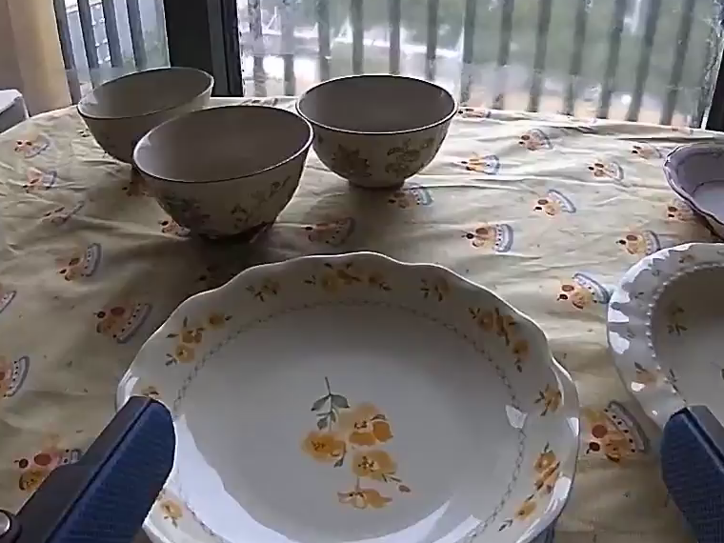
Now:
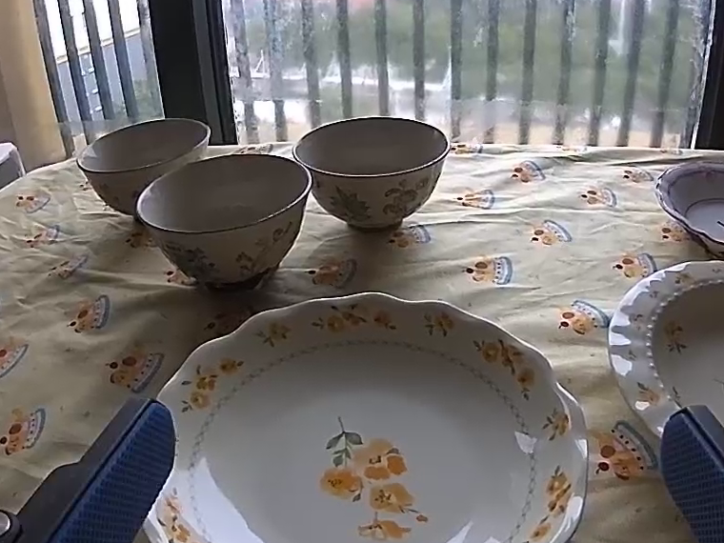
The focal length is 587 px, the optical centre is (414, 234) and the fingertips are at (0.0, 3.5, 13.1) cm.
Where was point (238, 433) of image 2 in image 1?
[222, 390]
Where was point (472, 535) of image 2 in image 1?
[454, 509]
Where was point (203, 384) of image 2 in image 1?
[189, 337]
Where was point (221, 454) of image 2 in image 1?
[202, 411]
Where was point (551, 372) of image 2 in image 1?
[546, 345]
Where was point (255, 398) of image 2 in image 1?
[241, 355]
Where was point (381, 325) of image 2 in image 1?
[375, 286]
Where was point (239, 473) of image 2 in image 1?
[219, 432]
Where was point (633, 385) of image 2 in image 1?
[630, 365]
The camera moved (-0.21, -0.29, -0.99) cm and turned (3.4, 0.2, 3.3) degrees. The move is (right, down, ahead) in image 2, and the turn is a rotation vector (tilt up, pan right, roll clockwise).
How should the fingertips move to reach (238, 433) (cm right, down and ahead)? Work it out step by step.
Match in image 1: (222, 390)
Lens distortion: large, but it has little effect on this depth
Without the rotation = (222, 390) rotated by (-3.4, -0.2, -3.3) degrees = (227, 439)
Disparity in x = 227 - 238 = -11 px
Pixels from centre = 227 - 414 = -187 px
Depth = (focal length * move right - pixels from centre * move ahead) / disparity = (587 * (-0.21) - (-187) * (-0.99)) / (-11) = (-123.27 - 185.13) / (-11) = -308.4 / (-11) = 28.0 cm
Right of the camera ~ -9.0 cm
Down from the camera ~ 10.2 cm
Offset = (right, down, depth) - fingertips = (-9.0, 10.2, 28.0) - (0.0, 3.5, 13.1) = (-9.0, 6.7, 14.9) cm
Between the fingers? no
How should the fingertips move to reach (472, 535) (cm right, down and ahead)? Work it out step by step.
Match in image 1: (454, 509)
Lens distortion: too large to triangulate
Depth by eye ~ 24.0 cm
Right of the camera ~ 2.6 cm
Down from the camera ~ 13.6 cm
Offset = (right, down, depth) - fingertips = (2.6, 13.6, 24.0) - (0.0, 3.5, 13.1) = (2.6, 10.1, 10.9) cm
Between the fingers? no
